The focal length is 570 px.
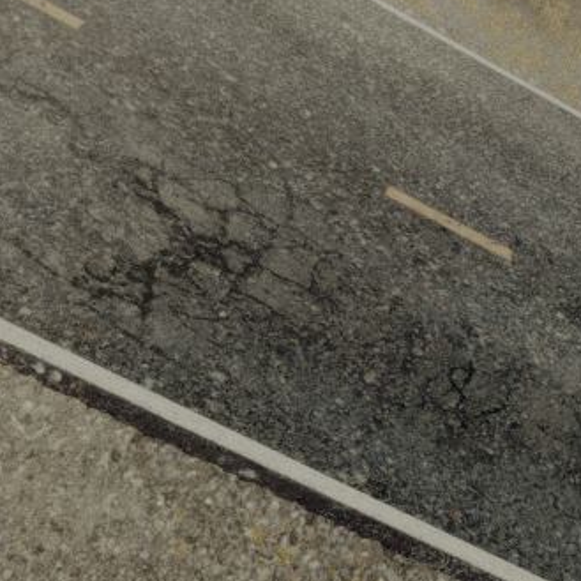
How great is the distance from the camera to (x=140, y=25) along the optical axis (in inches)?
287

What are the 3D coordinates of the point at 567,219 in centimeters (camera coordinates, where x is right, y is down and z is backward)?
(380, -94, -772)

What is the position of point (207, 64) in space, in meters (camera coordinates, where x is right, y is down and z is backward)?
(-1.01, -2.75, -7.27)

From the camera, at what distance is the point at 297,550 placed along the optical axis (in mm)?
4945

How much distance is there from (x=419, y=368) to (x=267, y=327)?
5.56 ft

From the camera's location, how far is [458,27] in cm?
971

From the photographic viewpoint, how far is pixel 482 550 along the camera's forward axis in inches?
206

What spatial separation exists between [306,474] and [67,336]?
2545 millimetres

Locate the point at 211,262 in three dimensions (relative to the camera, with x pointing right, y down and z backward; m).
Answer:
(-0.82, -0.27, -5.94)

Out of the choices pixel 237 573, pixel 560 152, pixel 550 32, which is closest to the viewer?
pixel 237 573

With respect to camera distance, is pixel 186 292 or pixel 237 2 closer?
pixel 186 292

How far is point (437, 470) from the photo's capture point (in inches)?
216

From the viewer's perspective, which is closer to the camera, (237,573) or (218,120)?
(237,573)

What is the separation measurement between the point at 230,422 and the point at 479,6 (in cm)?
869

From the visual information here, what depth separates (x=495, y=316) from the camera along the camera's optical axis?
6.55 meters

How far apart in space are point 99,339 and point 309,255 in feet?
7.81

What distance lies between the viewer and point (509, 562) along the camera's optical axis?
17.2ft

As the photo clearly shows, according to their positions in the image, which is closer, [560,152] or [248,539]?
[248,539]

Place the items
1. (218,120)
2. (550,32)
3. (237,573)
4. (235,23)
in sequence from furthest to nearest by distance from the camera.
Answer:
(550,32) > (235,23) > (218,120) > (237,573)

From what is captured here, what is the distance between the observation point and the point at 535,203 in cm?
770

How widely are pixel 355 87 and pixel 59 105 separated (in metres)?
3.76

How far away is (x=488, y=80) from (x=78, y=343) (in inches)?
284

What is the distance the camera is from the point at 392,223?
6819 millimetres
